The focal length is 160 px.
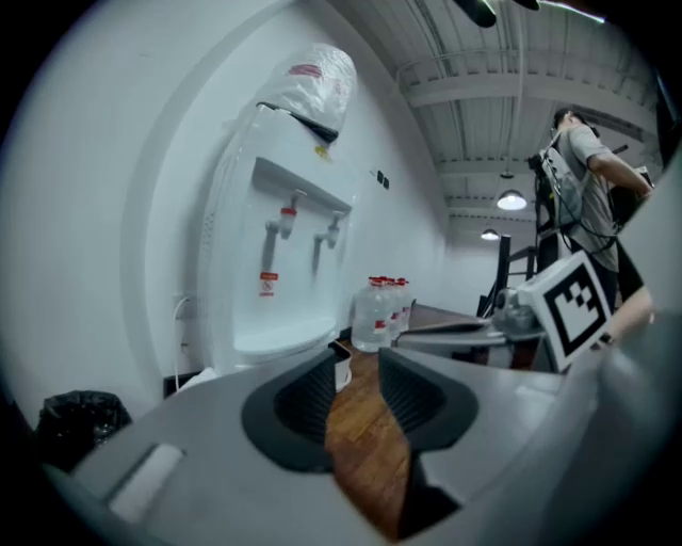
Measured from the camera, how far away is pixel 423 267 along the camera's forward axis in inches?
94.21

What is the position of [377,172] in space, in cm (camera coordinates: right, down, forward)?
(25.5, -78.0, 114.3)

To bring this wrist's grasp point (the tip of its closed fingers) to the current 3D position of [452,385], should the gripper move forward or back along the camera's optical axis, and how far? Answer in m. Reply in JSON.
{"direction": "back", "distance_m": 0.057}

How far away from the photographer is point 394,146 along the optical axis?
1.29m

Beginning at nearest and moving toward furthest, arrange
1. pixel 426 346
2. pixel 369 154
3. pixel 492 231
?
1. pixel 426 346
2. pixel 369 154
3. pixel 492 231

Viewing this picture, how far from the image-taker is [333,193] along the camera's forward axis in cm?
30.6

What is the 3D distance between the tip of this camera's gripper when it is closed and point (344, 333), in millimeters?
1060

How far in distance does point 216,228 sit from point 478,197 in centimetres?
471.4

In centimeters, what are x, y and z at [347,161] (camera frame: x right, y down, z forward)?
(0.5, -24.8, 32.3)

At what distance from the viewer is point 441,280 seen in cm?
385.6

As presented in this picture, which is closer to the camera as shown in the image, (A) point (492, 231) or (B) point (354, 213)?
(B) point (354, 213)

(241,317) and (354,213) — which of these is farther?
(354,213)

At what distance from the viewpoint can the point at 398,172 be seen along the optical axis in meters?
1.39

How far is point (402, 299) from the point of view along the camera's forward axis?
1.20 meters

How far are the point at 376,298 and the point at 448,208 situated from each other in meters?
3.90

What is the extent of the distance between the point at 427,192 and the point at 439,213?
38.88 inches

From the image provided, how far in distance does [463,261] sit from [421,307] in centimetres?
233.9

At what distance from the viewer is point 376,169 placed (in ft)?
3.69

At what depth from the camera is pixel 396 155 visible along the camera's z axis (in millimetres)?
1339

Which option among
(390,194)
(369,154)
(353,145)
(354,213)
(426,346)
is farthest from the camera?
(390,194)

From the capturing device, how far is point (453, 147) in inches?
75.58

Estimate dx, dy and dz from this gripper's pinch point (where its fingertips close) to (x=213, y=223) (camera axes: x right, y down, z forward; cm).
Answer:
(-17.0, -11.1, 5.0)

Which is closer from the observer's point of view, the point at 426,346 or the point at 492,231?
the point at 426,346

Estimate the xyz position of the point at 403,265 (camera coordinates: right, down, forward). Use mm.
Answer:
(649, -61, 1742)

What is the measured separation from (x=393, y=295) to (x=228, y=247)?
3.425 feet

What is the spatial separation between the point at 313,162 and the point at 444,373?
32.8 cm

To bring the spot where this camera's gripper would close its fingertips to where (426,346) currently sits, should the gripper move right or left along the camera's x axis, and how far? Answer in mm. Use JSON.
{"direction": "right", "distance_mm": 63}
